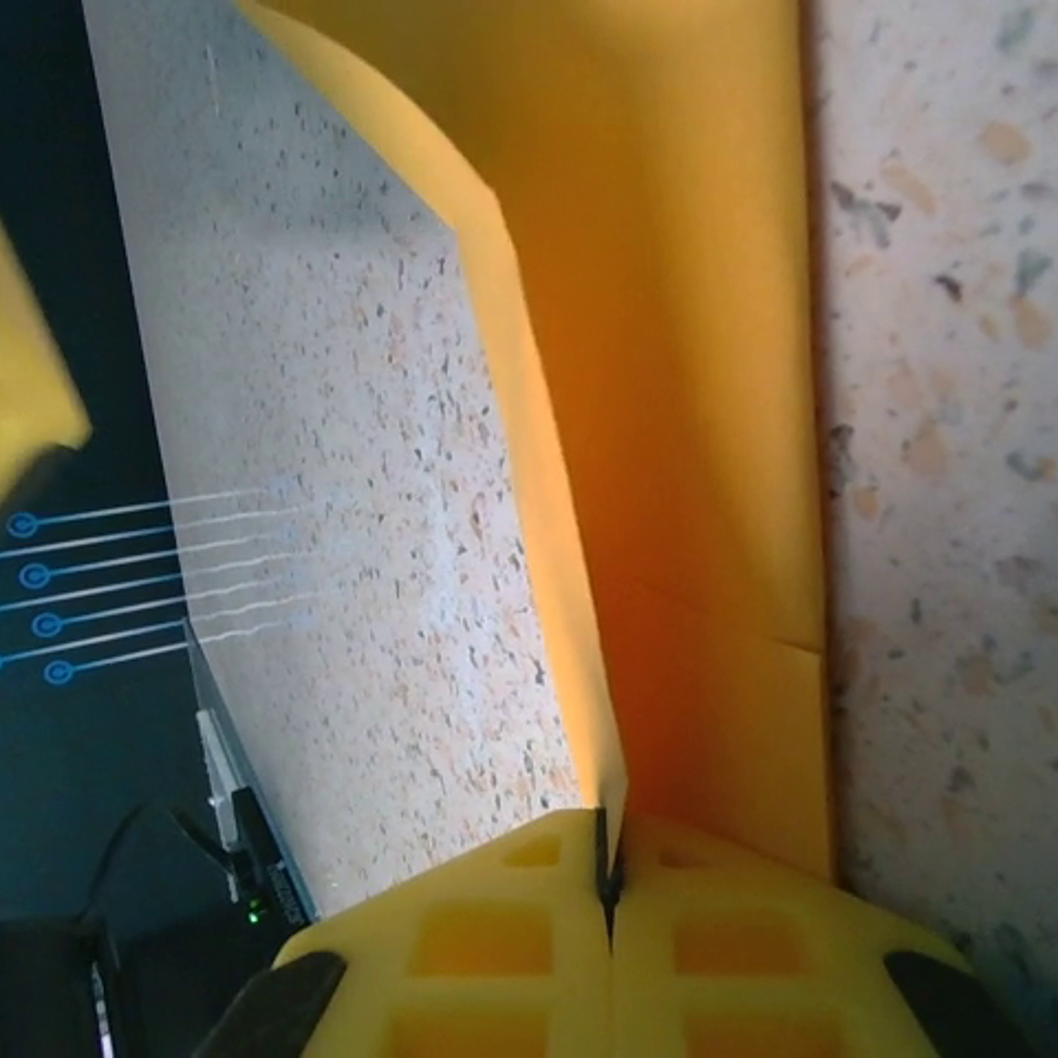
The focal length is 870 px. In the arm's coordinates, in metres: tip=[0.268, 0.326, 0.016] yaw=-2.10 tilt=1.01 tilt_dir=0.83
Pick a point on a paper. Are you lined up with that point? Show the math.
Paper: at (605, 148)
Spot straight below the gripper: (679, 831)
Error right in the picture ≈ 0.000 m
Error up in the picture ≈ 0.071 m
Picture right, in the arm's axes = (cos(yaw), sin(yaw)) = (cos(-2.10), sin(-2.10)) = (-0.505, -0.863)
Picture up, in the arm's axes = (-sin(yaw), cos(yaw)) = (0.863, -0.505)
Move = error right · picture right + error up · picture up = 0.000 · (-0.505, -0.863) + 0.071 · (0.863, -0.505) = (0.061, -0.036) m
Target = tip + move = (0.268, 0.326) + (0.061, -0.036) = (0.329, 0.290) m
Distance to move = √(0.061² + (-0.036)²) = 0.071 m
Lined up (within 0.02 m)? 0.071 ≥ 0.02, so no
